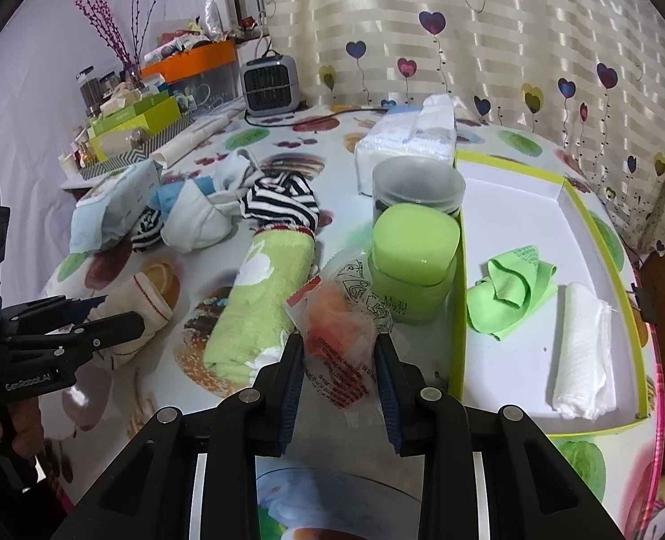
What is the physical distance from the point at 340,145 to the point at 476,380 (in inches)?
13.43

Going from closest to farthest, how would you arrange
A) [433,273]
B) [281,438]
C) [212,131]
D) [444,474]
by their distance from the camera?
[444,474], [281,438], [433,273], [212,131]

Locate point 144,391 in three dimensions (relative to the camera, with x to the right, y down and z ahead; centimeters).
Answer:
(-13.8, 8.8, 15.3)

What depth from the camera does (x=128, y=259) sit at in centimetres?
25.4

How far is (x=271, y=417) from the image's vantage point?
0.070 meters

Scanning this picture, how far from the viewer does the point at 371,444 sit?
129 mm

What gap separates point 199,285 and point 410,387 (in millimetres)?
195

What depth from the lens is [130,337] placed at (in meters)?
0.143

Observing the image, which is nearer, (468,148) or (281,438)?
(281,438)

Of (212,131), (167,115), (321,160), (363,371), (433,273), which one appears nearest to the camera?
(363,371)

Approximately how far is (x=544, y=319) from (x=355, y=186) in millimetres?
224

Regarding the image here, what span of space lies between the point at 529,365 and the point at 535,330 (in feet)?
0.096

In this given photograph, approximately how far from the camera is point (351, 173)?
310 mm

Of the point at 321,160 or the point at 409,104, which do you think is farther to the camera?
the point at 409,104

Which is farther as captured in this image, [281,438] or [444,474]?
[281,438]

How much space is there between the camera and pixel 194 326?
190 mm

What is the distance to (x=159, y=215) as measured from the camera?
25.4 centimetres

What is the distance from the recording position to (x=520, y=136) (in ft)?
1.260

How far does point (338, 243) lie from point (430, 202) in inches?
3.61

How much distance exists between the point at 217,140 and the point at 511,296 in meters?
0.526

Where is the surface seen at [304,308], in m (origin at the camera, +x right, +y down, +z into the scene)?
(-0.012, 0.017, 0.122)

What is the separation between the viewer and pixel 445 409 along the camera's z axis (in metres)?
0.069

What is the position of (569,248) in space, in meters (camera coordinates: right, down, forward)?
(0.238, -0.022, 0.202)
